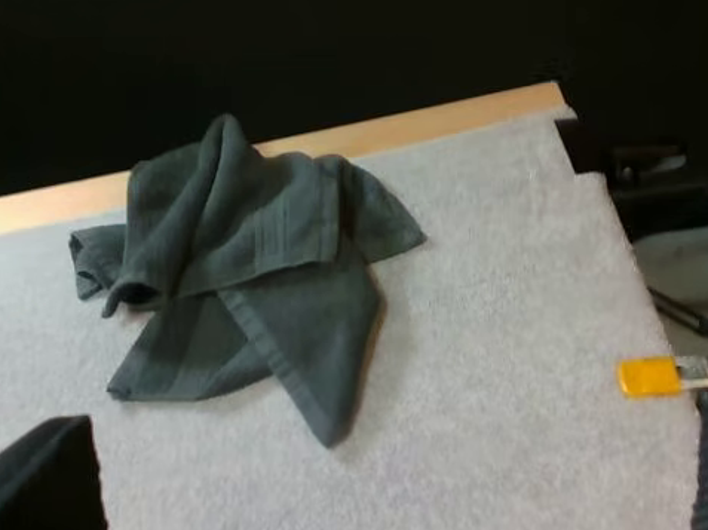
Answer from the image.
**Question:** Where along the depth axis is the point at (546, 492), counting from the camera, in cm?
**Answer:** 51.8 centimetres

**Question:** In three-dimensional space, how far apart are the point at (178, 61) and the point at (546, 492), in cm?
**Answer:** 97.3 centimetres

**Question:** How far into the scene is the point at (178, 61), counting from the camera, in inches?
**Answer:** 51.7 inches

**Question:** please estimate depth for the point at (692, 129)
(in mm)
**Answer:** 1409 millimetres

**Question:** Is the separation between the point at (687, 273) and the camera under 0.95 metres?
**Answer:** no

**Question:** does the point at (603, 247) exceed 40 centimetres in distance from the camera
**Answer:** yes

